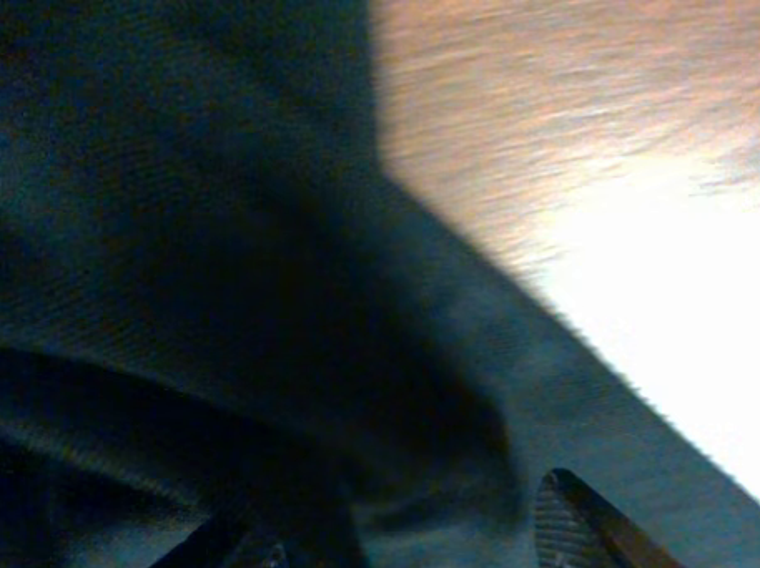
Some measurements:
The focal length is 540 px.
### fingertips to the black garment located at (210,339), forward component along the tool axis only (inches)? Format: JSON
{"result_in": 0.4}

### teleop check: sideways distance from claw to the black garment (inches)? Format: JSON Use signs: + is right.
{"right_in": -1.4}

